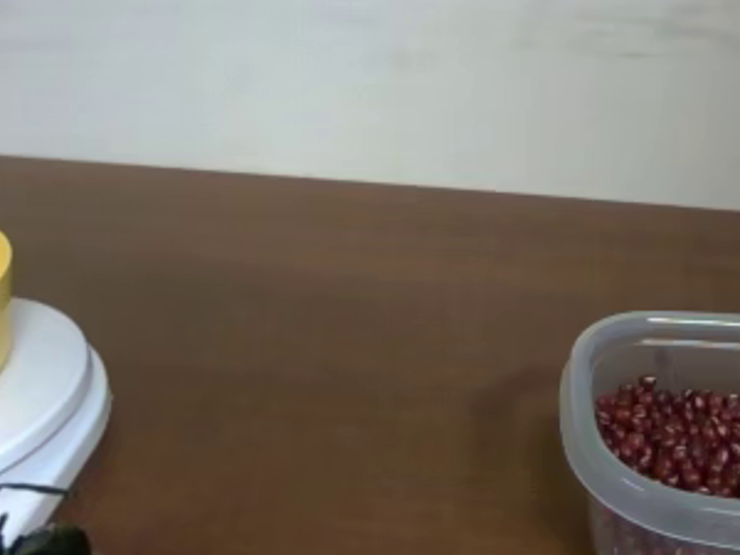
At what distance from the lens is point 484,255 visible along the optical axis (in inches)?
20.94

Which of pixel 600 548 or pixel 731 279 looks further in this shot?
pixel 731 279

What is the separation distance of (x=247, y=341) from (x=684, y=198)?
1.174 ft

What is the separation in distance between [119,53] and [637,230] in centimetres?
40.8

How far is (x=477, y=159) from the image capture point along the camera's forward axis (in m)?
0.62

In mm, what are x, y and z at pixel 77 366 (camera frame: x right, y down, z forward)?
(-124, 38, 367)

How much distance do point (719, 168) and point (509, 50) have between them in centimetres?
18.4

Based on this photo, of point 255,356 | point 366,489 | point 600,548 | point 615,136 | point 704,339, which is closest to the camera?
point 600,548

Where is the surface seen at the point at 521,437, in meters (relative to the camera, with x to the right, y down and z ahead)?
(0.072, 0.075, 0.370)

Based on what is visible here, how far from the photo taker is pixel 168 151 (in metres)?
0.67

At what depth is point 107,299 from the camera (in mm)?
491

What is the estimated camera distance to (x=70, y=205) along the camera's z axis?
603 mm

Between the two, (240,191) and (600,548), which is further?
(240,191)

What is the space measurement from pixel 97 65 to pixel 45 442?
0.38 metres

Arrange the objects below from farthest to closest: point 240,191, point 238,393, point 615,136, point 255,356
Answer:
point 240,191, point 615,136, point 255,356, point 238,393

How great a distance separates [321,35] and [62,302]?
0.26m

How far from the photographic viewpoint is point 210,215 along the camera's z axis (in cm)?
58.9

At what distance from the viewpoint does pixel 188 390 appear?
411mm

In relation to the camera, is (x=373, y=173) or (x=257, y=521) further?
(x=373, y=173)

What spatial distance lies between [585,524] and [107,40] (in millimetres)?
502

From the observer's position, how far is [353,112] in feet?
2.03

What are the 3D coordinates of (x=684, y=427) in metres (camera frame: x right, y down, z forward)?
(0.125, 0.060, 0.303)

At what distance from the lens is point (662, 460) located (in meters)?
0.29
